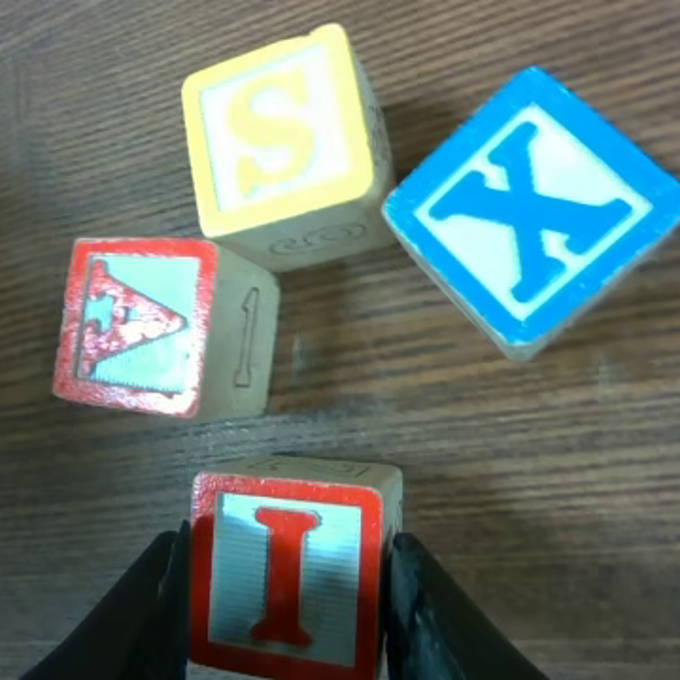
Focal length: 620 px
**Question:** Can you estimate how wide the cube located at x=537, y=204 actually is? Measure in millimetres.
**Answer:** Approx. 31 mm.

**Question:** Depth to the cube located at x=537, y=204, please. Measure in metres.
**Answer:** Approx. 0.084 m.

